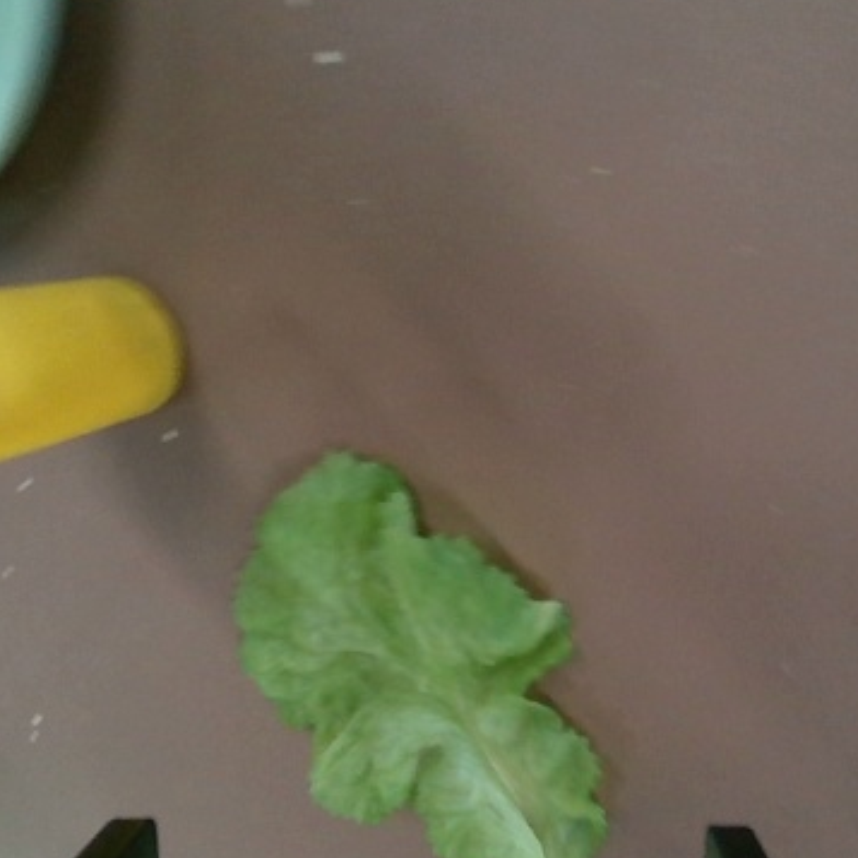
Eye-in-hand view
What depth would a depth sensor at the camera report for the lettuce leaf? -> 311 mm
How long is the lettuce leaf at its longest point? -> 151 mm
